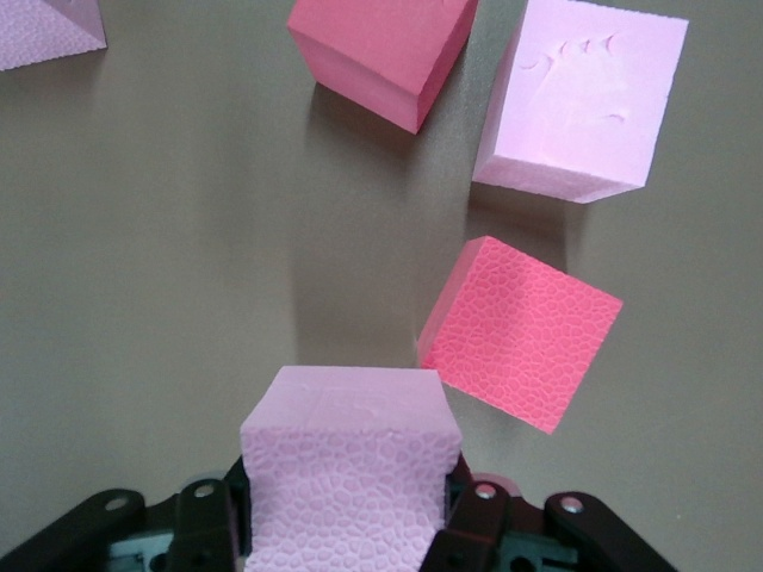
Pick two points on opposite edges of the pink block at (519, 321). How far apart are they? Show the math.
Actual span ~ 5.8 cm
Opposite edges: (481, 398), (547, 266)
Span in pixels = sqrt((547 - 481)**2 + (398 - 266)**2) = 148 px
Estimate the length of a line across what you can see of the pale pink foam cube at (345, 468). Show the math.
Actual span ~ 5.7 cm
Opposite edges: (246, 468), (452, 468)
Span in pixels = 452 - 246 = 206 px
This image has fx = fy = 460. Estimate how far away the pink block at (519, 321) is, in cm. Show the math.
Distance from the camera = focal length * actual span / span in pixels = 460 * 5.8 / 148 = 18.0 cm
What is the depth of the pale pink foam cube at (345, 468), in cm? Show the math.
Distance from the camera = focal length * actual span / span in pixels = 460 * 5.7 / 206 = 12.7 cm
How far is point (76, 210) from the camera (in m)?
0.248
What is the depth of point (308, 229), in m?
0.243
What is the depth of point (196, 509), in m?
0.105
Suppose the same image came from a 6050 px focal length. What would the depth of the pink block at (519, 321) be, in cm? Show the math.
Distance from the camera = focal length * actual span / span in pixels = 6050 * 5.8 / 148 = 237.1 cm
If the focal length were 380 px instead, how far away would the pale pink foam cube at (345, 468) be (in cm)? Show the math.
Distance from the camera = focal length * actual span / span in pixels = 380 * 5.7 / 206 = 10.5 cm
